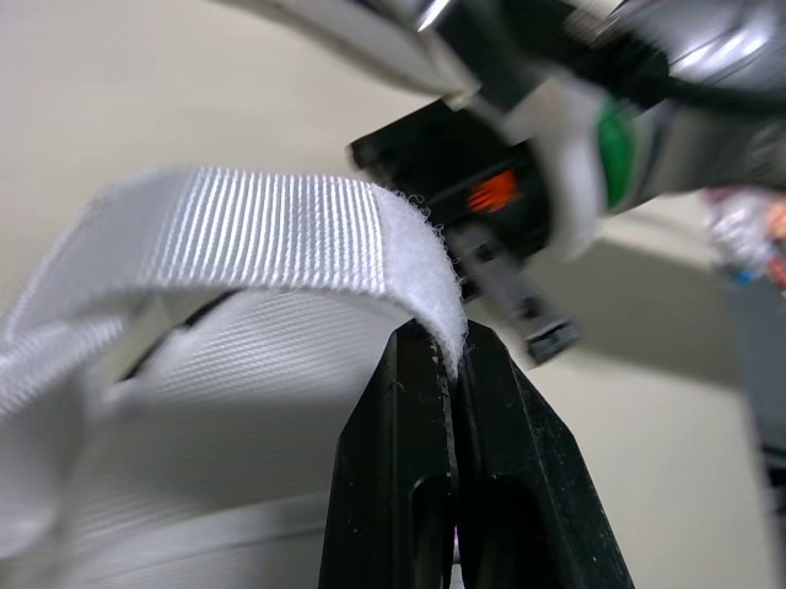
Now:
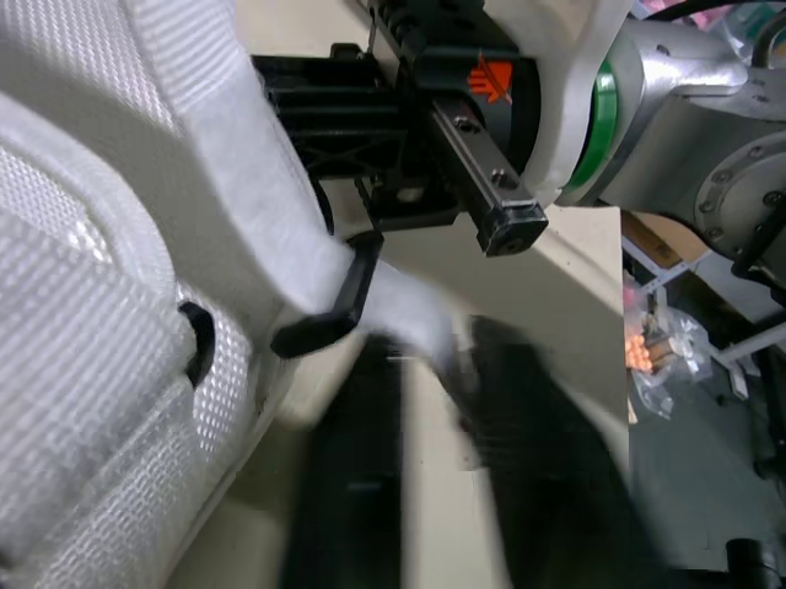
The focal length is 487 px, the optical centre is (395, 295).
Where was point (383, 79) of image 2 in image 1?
hidden
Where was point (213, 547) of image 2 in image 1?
out of view
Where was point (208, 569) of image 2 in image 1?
out of view
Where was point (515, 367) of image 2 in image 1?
on the gripper
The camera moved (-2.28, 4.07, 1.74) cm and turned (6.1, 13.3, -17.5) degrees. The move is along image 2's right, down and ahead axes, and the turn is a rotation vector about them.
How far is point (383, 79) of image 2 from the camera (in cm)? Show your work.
Same point in image 1: hidden, so can't triangulate
Depth ≈ 12.9 cm
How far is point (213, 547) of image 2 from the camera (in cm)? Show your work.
Same point in image 1: out of view, so can't triangulate
Depth ≈ 10.5 cm
